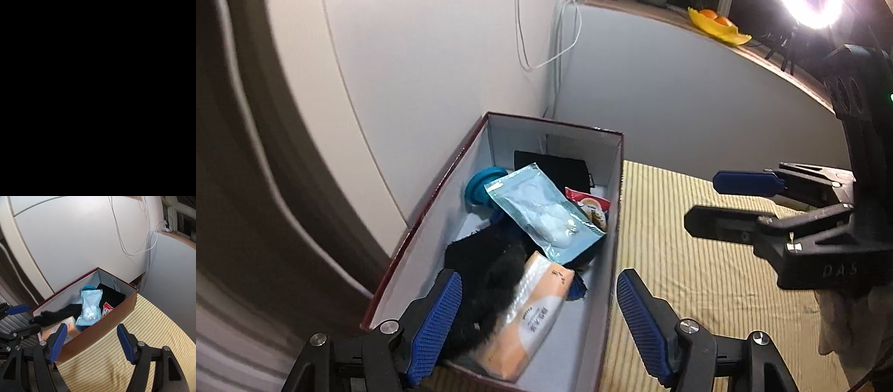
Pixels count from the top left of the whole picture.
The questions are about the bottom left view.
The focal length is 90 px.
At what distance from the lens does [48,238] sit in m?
0.195

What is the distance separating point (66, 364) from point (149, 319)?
0.993 feet

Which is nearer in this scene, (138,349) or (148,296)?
(138,349)

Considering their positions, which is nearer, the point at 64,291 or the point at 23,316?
the point at 64,291

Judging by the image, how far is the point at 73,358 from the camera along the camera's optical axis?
22.6 centimetres

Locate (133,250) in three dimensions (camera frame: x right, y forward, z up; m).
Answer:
(0.191, 0.432, 0.230)

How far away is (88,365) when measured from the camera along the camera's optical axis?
207 mm

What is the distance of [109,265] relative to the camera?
0.391 m

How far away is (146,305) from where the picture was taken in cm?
31.3

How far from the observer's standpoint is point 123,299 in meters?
0.295

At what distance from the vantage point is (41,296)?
267 mm

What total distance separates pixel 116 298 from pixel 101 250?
0.608ft

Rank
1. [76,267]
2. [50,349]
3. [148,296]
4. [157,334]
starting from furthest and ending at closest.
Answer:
[148,296] → [76,267] → [157,334] → [50,349]

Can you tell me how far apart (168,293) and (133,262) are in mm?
368

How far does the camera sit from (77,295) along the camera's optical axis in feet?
1.178

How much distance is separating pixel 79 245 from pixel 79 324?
0.779 ft

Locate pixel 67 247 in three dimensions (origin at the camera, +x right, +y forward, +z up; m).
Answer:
(-0.087, 0.245, 0.143)
